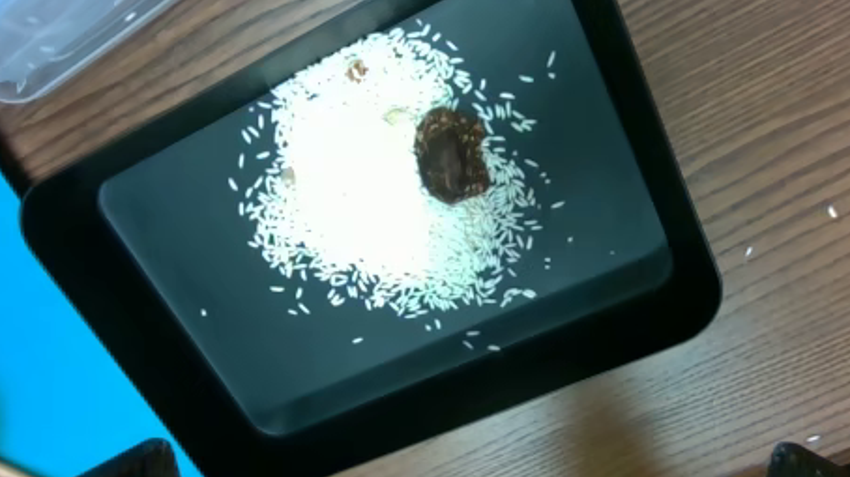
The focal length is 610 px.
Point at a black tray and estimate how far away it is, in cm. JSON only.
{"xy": [276, 423], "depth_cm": 34.6}
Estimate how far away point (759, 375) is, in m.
0.324
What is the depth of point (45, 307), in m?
0.324
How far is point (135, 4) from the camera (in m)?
0.266
